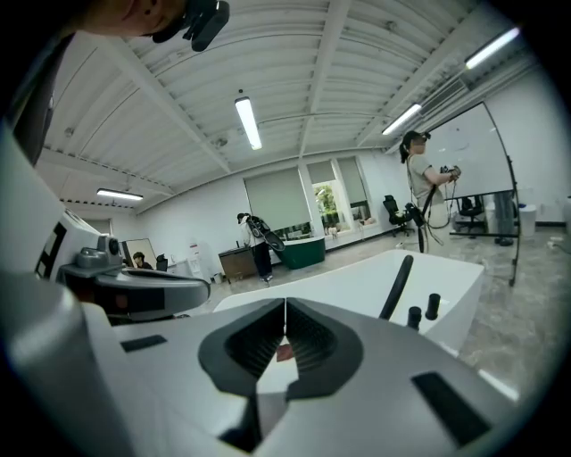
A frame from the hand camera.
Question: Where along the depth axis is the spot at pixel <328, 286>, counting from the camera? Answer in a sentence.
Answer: It's about 0.90 m away.

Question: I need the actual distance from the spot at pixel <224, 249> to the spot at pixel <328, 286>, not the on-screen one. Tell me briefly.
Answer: Best guess: 3.16 m.

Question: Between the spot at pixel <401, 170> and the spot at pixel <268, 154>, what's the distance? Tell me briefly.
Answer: Straight line: 4.15 m.

